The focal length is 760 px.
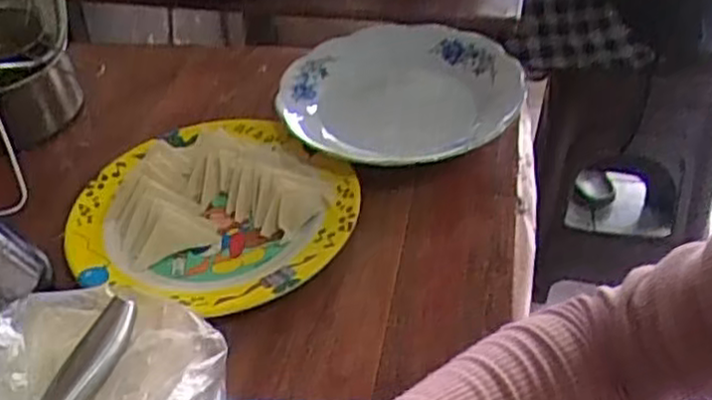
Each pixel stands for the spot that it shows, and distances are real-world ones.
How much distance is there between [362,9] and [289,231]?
0.477 m

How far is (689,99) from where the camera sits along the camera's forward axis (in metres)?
1.276

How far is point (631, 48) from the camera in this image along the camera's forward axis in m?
1.228

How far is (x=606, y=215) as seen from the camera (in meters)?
1.790

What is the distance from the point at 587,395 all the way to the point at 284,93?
398 millimetres

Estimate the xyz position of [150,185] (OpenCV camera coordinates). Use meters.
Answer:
(-0.161, -0.011, 0.592)

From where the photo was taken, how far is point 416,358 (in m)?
0.503

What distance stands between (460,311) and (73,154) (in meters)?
0.374

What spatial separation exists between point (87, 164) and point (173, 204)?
155mm

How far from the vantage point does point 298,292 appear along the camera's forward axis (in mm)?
516

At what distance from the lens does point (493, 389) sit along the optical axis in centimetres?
34.8

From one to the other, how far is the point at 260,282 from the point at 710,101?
3.417ft

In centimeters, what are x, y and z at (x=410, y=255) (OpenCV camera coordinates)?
(4.0, 4.1, 55.7)

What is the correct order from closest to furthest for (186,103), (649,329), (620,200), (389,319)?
(649,329) < (389,319) < (186,103) < (620,200)

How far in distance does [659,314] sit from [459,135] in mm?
271

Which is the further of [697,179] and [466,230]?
[697,179]

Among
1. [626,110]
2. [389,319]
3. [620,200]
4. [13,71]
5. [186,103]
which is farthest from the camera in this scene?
[620,200]

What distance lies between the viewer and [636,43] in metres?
1.224

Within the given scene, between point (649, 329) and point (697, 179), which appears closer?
point (649, 329)

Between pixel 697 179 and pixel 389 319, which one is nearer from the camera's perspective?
pixel 389 319

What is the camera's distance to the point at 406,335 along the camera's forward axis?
511 mm

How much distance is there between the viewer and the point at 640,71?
1238 millimetres

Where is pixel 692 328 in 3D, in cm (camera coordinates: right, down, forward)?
(16.9, 6.5, 38.1)
